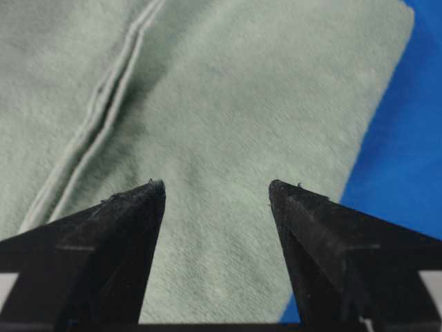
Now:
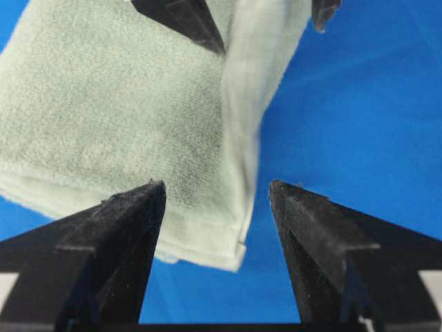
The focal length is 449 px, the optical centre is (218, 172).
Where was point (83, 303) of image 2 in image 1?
on the gripper
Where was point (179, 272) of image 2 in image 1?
out of view
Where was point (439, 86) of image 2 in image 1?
out of view
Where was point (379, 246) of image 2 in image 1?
on the gripper
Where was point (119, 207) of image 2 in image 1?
on the gripper
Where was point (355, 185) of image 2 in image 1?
hidden
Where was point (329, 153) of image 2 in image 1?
hidden
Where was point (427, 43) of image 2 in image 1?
out of view
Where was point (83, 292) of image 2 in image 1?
on the gripper
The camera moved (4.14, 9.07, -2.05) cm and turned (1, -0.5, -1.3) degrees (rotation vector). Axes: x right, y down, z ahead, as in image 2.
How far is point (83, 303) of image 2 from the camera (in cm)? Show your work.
Match in image 1: it moves with the camera, so can't triangulate
Depth by eye ~ 7.8 cm
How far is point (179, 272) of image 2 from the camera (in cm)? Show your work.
Match in image 1: out of view, so can't triangulate
Depth by eye ~ 33.0 cm
